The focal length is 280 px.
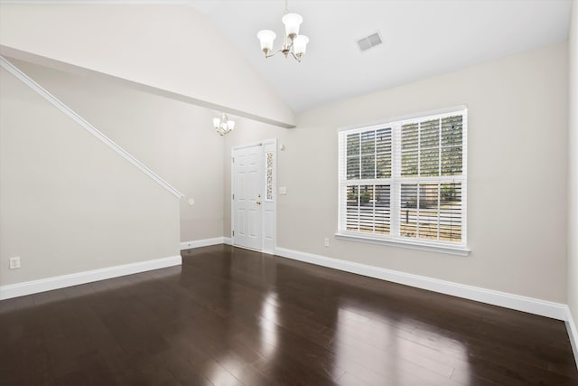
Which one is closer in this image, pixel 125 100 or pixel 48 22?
pixel 48 22

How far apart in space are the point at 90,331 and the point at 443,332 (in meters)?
3.09

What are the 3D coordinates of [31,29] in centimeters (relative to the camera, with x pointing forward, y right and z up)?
(243, -223, 141)

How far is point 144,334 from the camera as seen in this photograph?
2.41m

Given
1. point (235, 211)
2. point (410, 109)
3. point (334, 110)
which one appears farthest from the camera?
point (235, 211)

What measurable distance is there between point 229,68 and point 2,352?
3.71 meters

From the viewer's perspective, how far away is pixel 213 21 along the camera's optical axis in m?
3.77

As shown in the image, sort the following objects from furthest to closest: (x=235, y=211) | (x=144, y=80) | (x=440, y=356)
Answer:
(x=235, y=211) → (x=144, y=80) → (x=440, y=356)

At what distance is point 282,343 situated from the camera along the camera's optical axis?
7.36 feet

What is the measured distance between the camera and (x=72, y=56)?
8.61 ft

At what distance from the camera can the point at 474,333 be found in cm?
245

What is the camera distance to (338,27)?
3.29m

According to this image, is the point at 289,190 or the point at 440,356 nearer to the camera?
the point at 440,356

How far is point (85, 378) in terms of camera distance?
1832 millimetres

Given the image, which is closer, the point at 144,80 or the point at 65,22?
the point at 65,22

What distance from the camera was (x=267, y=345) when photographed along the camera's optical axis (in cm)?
222

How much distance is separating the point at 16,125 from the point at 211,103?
2.22m

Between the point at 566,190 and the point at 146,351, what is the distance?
3.95 metres

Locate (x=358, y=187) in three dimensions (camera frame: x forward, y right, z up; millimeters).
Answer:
(4246, 1044, 82)

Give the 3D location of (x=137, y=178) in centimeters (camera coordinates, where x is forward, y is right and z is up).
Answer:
(427, -230, 22)

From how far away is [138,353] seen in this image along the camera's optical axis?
2.11 meters

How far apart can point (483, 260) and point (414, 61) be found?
2420 millimetres

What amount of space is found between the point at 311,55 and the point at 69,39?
104 inches
